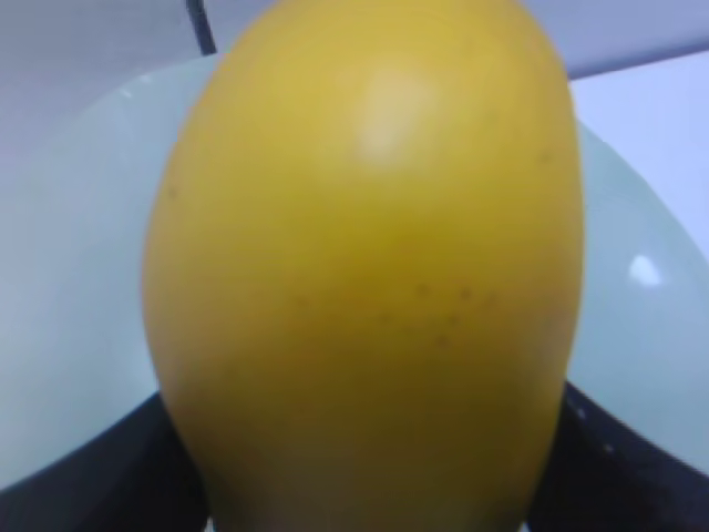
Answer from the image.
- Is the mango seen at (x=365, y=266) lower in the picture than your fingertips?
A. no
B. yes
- A
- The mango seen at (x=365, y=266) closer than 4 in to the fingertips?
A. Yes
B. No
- A
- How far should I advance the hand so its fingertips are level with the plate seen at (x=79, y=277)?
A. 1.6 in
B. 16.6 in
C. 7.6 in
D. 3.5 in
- A
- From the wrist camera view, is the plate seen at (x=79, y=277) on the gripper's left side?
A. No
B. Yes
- B
